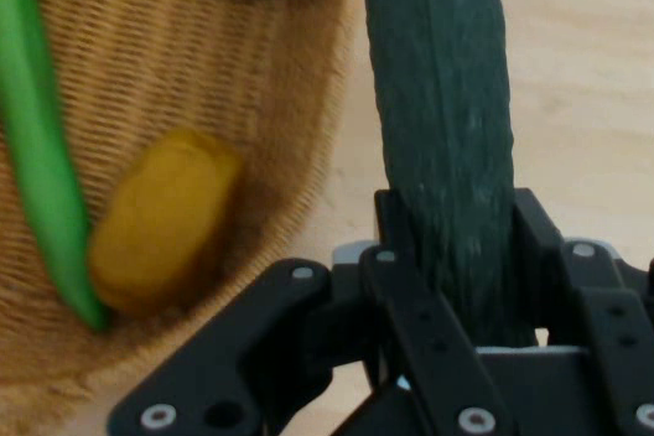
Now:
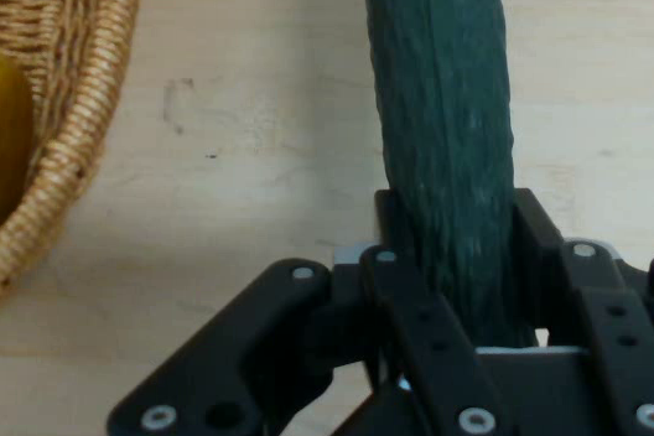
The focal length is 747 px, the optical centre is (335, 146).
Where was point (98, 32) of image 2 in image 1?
[313, 153]
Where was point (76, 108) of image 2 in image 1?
[298, 198]
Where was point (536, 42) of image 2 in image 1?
[582, 171]
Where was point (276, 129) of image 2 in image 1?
hidden
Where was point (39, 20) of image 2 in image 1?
[245, 123]
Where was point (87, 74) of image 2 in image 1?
[306, 178]
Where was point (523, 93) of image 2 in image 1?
[569, 206]
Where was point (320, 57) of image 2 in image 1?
hidden
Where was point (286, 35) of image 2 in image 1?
hidden
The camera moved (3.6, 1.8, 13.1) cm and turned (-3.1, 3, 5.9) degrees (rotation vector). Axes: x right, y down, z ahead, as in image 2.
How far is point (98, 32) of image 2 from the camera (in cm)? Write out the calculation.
Same point in image 1: (313, 153)
Lens distortion: small
Corrected for the turn = (313, 153) rotated by (3.1, -3, -5.9) degrees = (273, 117)
Parallax in x = 273 − 98 = 175 px
Pixels from centre = 273 − 335 = -62 px
Depth = (focal length × move right − pixels from centre × move ahead) ÷ parallax = (747 × 3.6 − (-62) × 13.1) ÷ 175 = (2689.2 − (-812.2)) ÷ 175 = 3501.4 ÷ 175 = 20.0 cm
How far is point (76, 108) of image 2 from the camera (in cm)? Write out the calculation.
Same point in image 1: (298, 198)
Lens distortion: small
Corrected for the turn = (298, 198) rotated by (3.1, -3, -5.9) degrees = (262, 163)
Parallax in x = 262 − 76 = 186 px
Pixels from centre = 262 − 335 = -73 px
Depth = (focal length × move right − pixels from centre × move ahead) ÷ parallax = (747 × 3.6 − (-73) × 13.1) ÷ 186 = (2689.2 − (-956.3)) ÷ 186 = 3645.5 ÷ 186 = 19.6 cm
